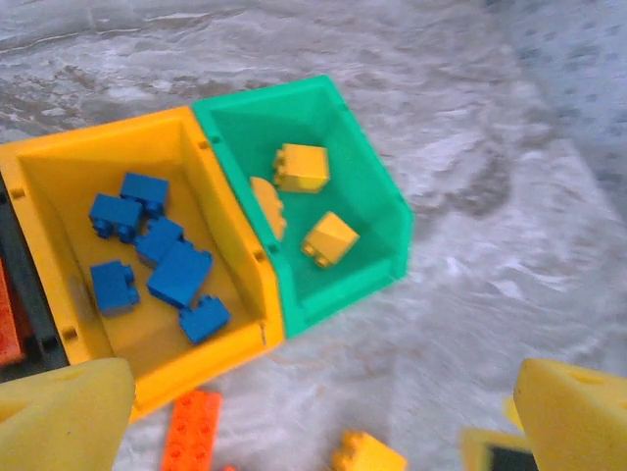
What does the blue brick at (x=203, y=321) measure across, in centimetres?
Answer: 2.1 centimetres
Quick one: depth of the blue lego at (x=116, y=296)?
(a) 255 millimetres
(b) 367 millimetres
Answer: (a) 255 millimetres
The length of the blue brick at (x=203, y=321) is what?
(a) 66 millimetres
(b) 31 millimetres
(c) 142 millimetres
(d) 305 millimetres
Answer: (b) 31 millimetres
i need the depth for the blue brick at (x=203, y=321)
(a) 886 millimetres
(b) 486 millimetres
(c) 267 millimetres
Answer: (c) 267 millimetres
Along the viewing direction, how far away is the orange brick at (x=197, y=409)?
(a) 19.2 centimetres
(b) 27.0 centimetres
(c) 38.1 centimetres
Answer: (b) 27.0 centimetres
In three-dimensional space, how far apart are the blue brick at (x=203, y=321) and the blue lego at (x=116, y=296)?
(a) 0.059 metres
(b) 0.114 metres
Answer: (a) 0.059 metres
